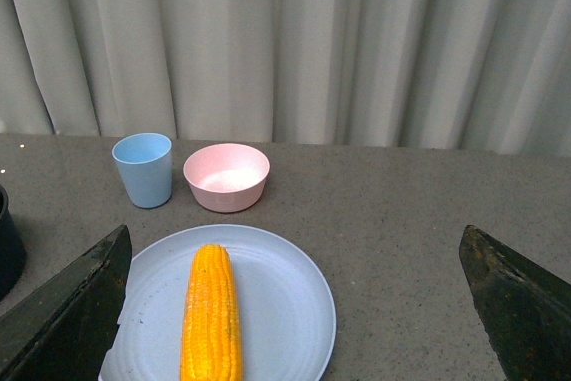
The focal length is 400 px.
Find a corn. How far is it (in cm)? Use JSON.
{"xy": [211, 321], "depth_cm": 33.9}
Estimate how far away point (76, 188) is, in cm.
59.2
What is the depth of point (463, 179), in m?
0.606
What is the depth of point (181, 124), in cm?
71.9
